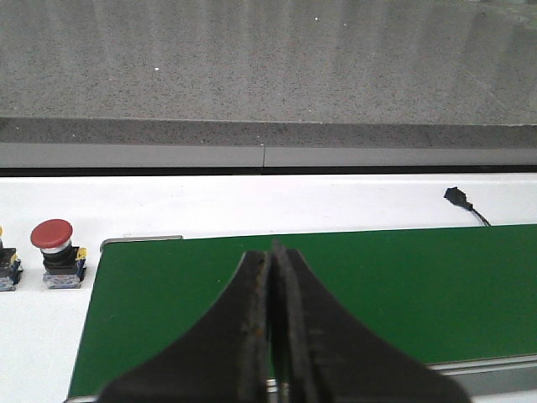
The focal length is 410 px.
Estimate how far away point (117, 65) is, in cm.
65.4
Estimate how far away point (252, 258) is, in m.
0.107
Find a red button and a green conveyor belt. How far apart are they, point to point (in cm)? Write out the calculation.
Red button: at (51, 234), depth ≈ 40.9 cm
Green conveyor belt: at (448, 294), depth ≈ 39.4 cm
Difference across the image ≈ 38.9 cm
Depth difference = 40.9 - 39.4 = 1.5 cm
Total distance = sqrt(difference across the image^2 + depth difference^2) = sqrt(38.9^2 + 1.5^2) = 38.9 cm
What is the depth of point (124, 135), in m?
0.554
